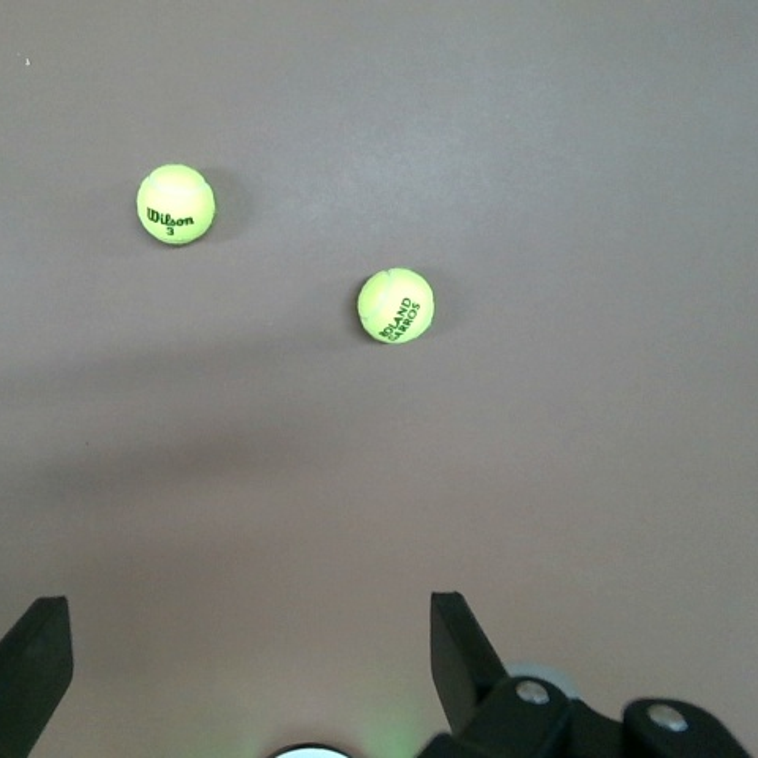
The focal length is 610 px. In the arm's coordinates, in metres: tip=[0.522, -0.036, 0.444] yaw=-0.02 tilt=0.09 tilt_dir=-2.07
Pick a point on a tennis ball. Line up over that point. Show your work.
Tennis ball: pixel (177, 209)
Going straight down, the gripper lands at: (294, 353)
Gap right in the picture: about -0.096 m
Gap up in the picture: about 0.134 m
Picture right, in the arm's axes = (cos(yaw), sin(yaw)) = (cos(-0.02), sin(-0.02)) = (1.000, -0.020)
Picture up, in the arm's axes = (-sin(yaw), cos(yaw)) = (0.020, 1.000)
Move = gap right * picture right + gap up * picture up = -0.096 * (1.000, -0.020) + 0.134 * (0.020, 1.000) = (-0.093, 0.136) m
New position = tip + move = (0.522, -0.036) + (-0.093, 0.136) = (0.429, 0.100) m
Distance to move = sqrt((-0.093)^2 + 0.136^2) = 0.165 m
Lined up before moving (within 0.02 m)? 0.165 >= 0.02, so no
